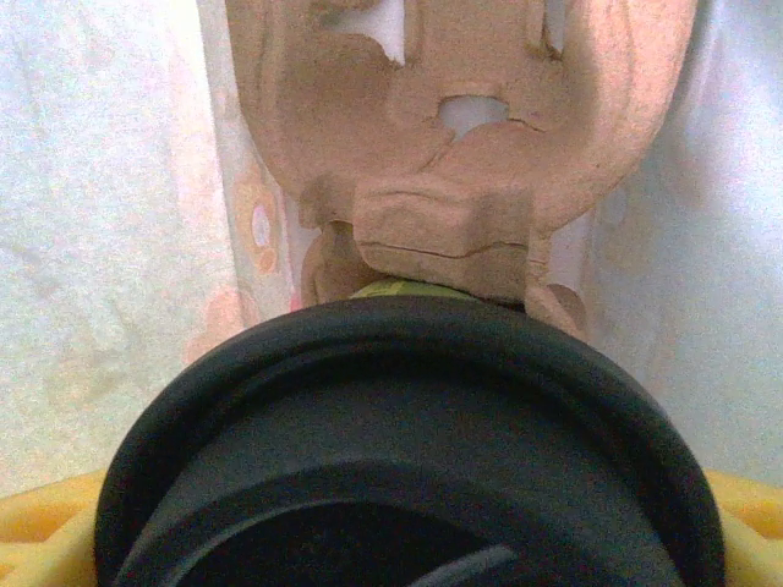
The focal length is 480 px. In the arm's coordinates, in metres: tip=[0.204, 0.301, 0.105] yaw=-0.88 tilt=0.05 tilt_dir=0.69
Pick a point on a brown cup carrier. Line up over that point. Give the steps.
Brown cup carrier: pixel (319, 73)
Going straight down, the gripper lands at: (398, 289)
Offset right in the picture ≈ -0.021 m
Offset up in the picture ≈ 0.074 m
Picture right, in the arm's axes = (cos(yaw), sin(yaw)) = (cos(-0.88), sin(-0.88)) = (0.637, -0.771)
Picture up, in the arm's axes = (-sin(yaw), cos(yaw)) = (0.771, 0.637)
Move = offset right × picture right + offset up × picture up = -0.021 × (0.637, -0.771) + 0.074 × (0.771, 0.637) = (0.044, 0.063) m
Goal = tip + move = (0.204, 0.301) + (0.044, 0.063) = (0.248, 0.364) m
Distance to move = √(0.044² + 0.063²) = 0.077 m
Already lined up (within 0.02 m)? 0.077 ≥ 0.02, so no
